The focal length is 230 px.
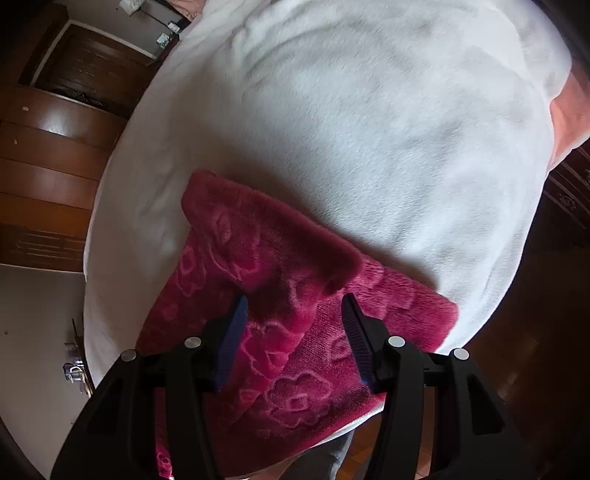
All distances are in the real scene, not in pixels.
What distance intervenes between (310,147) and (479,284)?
166mm

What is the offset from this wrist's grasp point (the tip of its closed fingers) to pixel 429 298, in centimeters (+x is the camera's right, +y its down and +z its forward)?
(8.7, -0.3, 0.0)

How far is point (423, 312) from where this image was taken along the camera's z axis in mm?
131

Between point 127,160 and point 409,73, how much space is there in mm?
569

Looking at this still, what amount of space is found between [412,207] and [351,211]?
1.55 inches

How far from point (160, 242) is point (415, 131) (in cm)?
33.8

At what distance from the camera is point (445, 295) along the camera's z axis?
140 millimetres

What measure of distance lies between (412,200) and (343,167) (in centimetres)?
4.9

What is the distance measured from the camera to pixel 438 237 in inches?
5.13

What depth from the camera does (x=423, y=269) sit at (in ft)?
0.453

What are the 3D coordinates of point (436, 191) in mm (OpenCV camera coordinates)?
(89, -35, 122)

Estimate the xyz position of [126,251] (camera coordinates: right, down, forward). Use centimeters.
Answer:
(-33.9, 0.8, 36.6)

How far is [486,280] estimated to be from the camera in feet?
0.442

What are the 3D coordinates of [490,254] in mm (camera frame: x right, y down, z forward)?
(150, 6, 128)

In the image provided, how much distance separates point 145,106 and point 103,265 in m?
0.414

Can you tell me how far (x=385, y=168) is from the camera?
128mm

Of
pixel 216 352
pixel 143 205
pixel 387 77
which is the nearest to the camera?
pixel 216 352

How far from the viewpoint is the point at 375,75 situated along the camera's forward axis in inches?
4.34

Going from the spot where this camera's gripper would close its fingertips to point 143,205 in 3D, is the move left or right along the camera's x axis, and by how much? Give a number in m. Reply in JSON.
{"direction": "left", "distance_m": 0.273}

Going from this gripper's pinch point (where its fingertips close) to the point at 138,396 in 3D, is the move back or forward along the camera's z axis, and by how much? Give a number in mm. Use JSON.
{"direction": "back", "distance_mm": 81}

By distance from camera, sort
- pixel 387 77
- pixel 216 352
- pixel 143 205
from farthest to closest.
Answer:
pixel 143 205 → pixel 387 77 → pixel 216 352

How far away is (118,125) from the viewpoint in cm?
173.5

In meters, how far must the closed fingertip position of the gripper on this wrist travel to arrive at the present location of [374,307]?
0.052

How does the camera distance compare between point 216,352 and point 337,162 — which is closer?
point 216,352

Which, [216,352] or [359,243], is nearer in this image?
[216,352]

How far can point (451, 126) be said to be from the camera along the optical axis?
10.6cm
